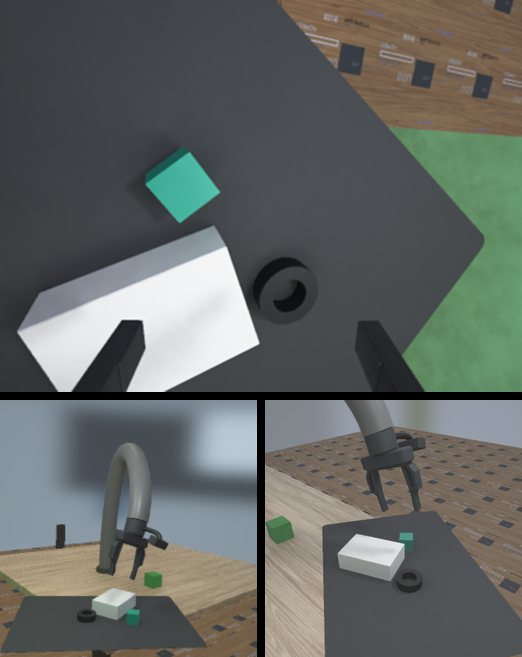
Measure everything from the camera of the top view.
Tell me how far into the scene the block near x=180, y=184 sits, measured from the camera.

Around 7.9in.

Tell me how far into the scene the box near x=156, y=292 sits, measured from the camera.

Around 8.0in.

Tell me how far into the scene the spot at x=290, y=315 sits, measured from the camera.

Around 10.9in.

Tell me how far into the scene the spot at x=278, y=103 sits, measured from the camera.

Around 9.6in.

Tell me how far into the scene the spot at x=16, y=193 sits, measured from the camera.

Around 7.9in.

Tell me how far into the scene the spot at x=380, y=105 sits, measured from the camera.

Around 52.1in.

